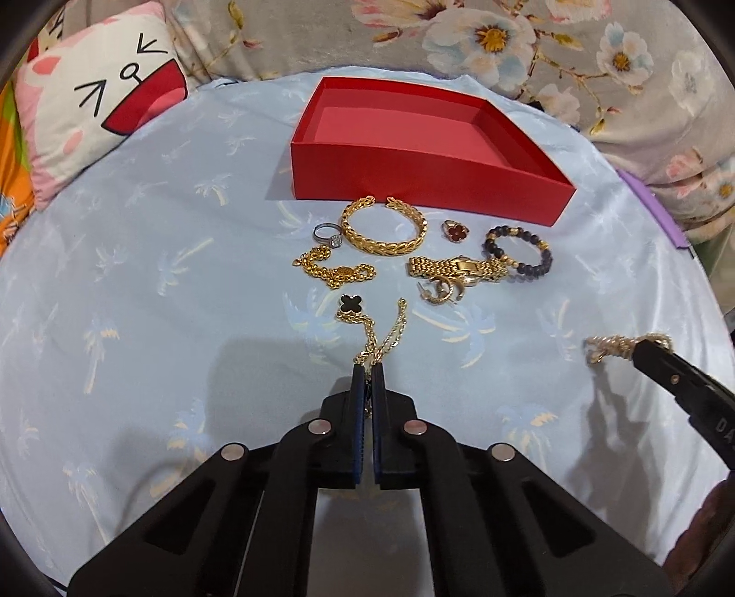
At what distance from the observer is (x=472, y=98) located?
1.039 ft

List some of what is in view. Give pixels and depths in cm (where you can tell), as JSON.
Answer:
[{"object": "gold rope chain", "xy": [371, 345]}, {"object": "smooth red box", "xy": [414, 184], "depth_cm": 19.5}]

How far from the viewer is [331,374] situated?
0.13 meters

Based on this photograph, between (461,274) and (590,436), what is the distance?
136 mm

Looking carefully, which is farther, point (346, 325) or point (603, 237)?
point (603, 237)

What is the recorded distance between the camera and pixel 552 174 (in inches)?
8.51

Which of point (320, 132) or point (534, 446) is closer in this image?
point (534, 446)

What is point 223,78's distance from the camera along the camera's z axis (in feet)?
1.30

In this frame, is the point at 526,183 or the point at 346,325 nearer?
the point at 346,325

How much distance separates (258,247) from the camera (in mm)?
172

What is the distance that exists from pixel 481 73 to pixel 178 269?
0.61 m

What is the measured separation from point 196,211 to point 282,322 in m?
0.13

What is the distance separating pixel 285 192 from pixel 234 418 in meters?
0.17

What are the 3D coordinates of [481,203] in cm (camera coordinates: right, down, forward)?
(9.3, -7.7, 20.9)

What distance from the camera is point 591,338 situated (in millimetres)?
159

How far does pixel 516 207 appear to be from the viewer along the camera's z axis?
0.689 ft

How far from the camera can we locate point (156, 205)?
0.628 feet

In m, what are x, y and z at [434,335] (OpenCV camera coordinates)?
(0.036, 0.020, 0.150)
